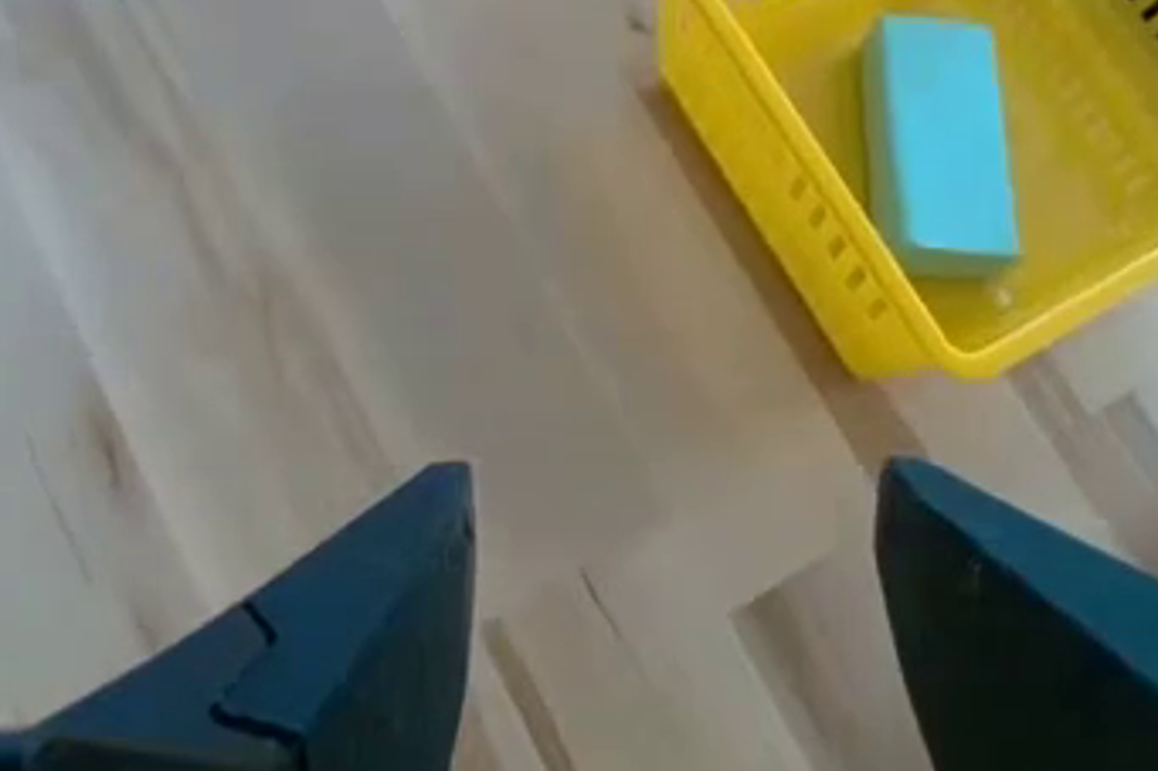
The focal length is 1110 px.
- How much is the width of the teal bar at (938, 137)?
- 1.3 in
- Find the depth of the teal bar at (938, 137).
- 10.0 in
